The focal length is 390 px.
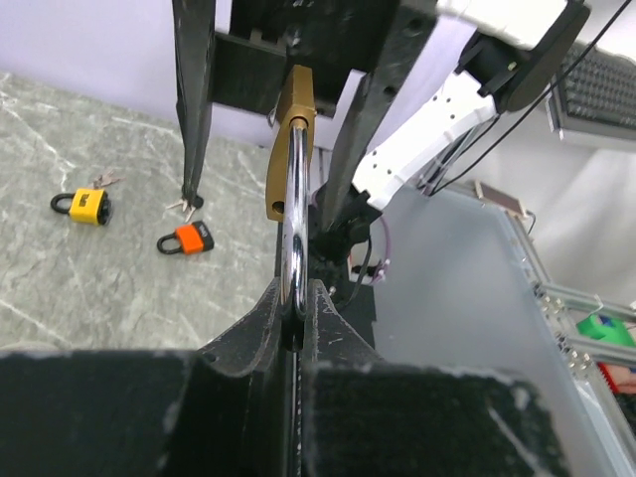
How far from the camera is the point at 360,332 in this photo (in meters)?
0.56

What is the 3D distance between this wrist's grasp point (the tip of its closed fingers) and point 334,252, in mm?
454

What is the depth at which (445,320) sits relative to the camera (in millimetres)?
643

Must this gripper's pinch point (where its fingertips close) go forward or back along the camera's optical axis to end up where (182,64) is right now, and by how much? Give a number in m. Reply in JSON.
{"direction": "forward", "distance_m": 0.032}

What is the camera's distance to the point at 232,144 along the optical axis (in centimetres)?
74.2

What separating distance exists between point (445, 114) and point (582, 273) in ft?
3.76

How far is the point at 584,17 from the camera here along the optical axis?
1.275ft

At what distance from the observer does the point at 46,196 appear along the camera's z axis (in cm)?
52.3

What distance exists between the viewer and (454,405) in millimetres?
31

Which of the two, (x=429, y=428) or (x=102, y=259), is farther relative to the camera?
(x=102, y=259)

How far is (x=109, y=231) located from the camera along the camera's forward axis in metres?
0.52

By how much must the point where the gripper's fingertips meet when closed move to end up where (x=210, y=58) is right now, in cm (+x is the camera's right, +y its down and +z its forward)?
(-4.4, -10.3, 3.1)

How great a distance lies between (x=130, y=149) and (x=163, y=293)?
0.28 meters

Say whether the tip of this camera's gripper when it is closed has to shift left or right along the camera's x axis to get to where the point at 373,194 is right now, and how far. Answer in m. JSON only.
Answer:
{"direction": "right", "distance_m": 0.080}

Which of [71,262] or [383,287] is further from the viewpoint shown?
[383,287]

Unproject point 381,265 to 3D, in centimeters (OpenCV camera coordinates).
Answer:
(10.8, 4.2, 65.5)

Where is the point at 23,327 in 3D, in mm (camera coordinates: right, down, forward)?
(-314, 92, 411)

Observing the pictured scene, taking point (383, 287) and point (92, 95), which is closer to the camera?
point (383, 287)

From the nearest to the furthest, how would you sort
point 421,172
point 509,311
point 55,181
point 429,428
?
point 429,428 < point 55,181 < point 509,311 < point 421,172

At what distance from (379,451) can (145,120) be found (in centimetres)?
77.4

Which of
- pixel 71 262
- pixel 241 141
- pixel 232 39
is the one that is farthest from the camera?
pixel 241 141

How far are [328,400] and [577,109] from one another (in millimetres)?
718

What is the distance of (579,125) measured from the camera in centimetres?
58.7

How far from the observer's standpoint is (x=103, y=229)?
1.717 feet

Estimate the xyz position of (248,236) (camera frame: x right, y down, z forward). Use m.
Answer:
(-0.106, -0.008, 0.610)

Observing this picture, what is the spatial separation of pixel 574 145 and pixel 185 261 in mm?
955

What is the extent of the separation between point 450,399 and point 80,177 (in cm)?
64.9
